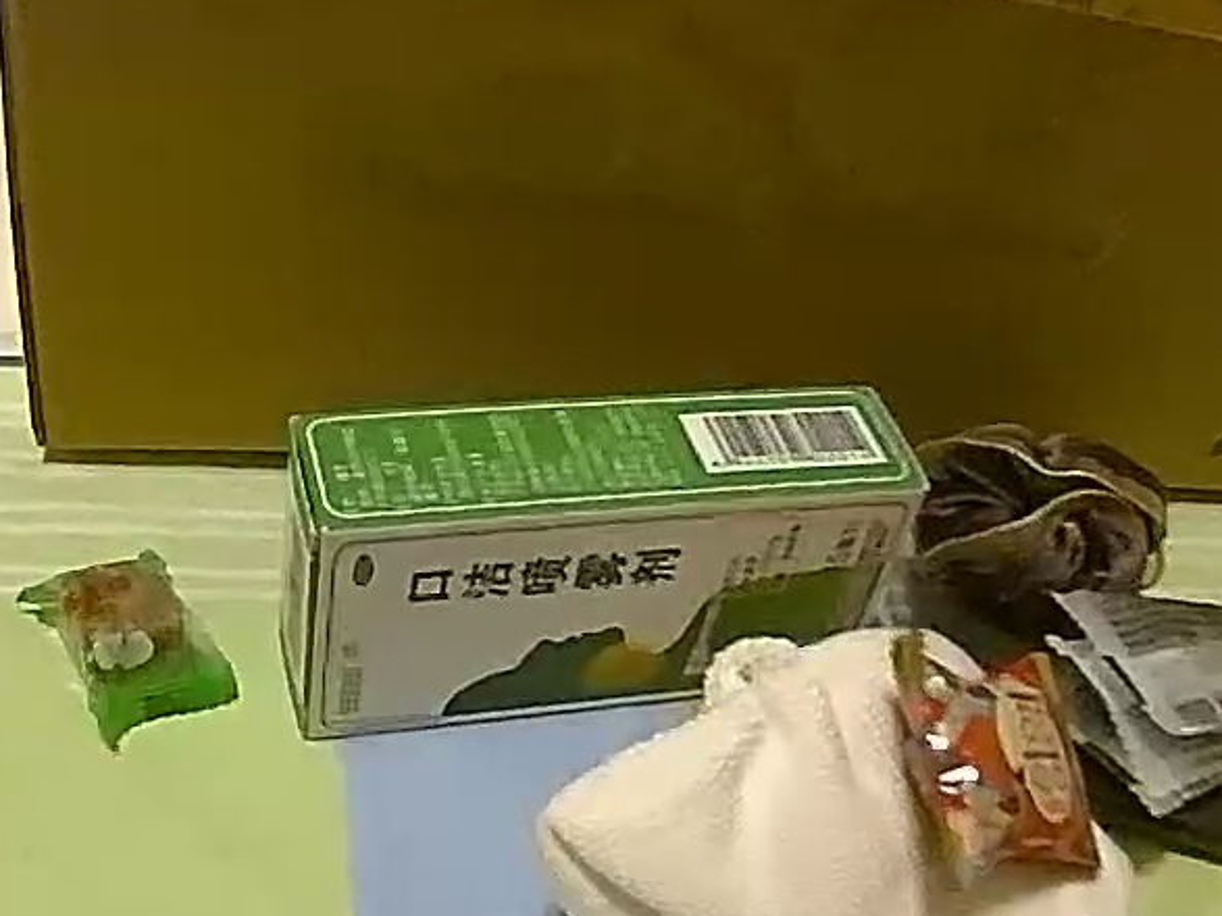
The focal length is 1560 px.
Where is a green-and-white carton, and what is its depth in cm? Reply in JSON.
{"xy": [492, 556], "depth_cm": 26.6}
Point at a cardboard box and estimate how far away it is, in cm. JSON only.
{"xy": [469, 19], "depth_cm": 25.6}
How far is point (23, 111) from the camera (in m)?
0.265
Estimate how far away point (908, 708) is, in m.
0.236
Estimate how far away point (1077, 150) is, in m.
0.282
